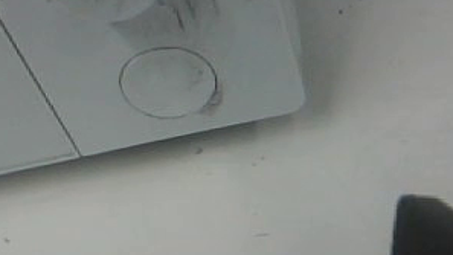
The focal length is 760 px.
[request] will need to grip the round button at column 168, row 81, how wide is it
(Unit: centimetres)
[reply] Roughly 3.6 cm.
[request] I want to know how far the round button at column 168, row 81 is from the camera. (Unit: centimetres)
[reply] Around 27.8 cm.
